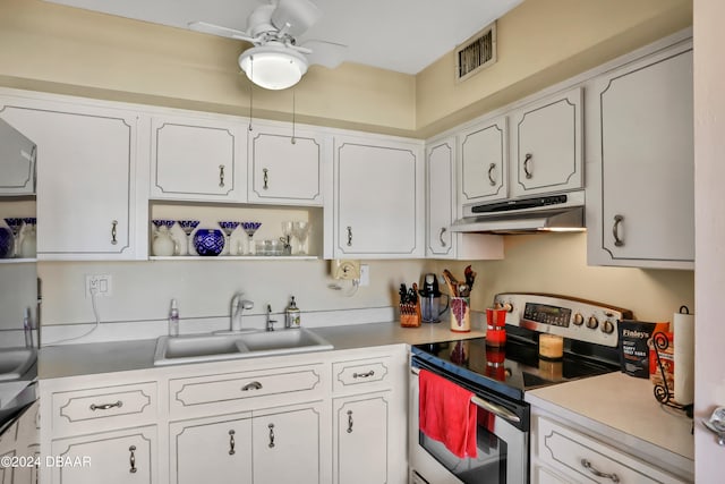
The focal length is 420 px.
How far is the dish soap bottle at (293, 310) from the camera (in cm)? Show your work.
Endpoints: (291, 295), (293, 328)
Real span ≈ 20.2 cm
Span in pixels = √((293 - 291)² + (328 - 295)²) = 33 px
Distance = focal length · real span / span in pixels = 420 · 20.2 / 33 = 257.1 cm
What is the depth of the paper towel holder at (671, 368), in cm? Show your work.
Endpoints: (686, 305), (686, 415)
Real span ≈ 35.4 cm
Span in pixels = 415 - 305 = 110 px
Distance = focal length · real span / span in pixels = 420 · 35.4 / 110 = 135.2 cm
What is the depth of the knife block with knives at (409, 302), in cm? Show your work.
Endpoints: (413, 283), (415, 327)
Real span ≈ 28.5 cm
Span in pixels = √((415 - 413)² + (327 - 283)²) = 44 px
Distance = focal length · real span / span in pixels = 420 · 28.5 / 44 = 272.0 cm
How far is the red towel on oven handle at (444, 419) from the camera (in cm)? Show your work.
Endpoints: (420, 369), (475, 457)
Real span ≈ 45.5 cm
Span in pixels = √((475 - 420)² + (457 - 369)²) = 104 px
Distance = focal length · real span / span in pixels = 420 · 45.5 / 104 = 183.8 cm
